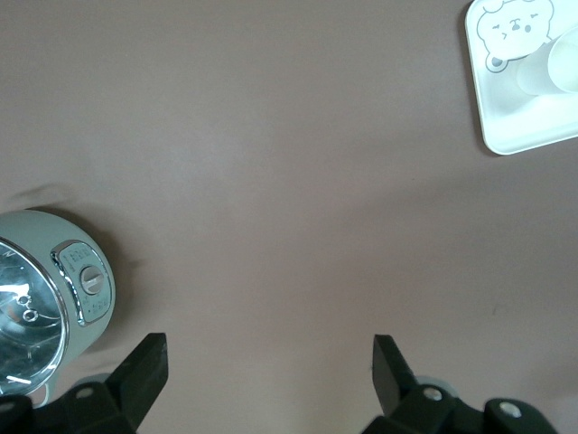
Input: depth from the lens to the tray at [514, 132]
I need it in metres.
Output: Its depth is about 0.507 m.
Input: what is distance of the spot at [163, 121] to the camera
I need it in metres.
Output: Roughly 0.526 m.
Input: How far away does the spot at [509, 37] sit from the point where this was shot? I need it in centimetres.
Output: I'd say 48.3 cm.
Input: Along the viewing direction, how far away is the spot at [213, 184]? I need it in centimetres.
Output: It's about 54.2 cm away.
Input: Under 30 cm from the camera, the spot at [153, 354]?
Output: Yep
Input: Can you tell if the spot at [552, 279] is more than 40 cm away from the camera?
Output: Yep
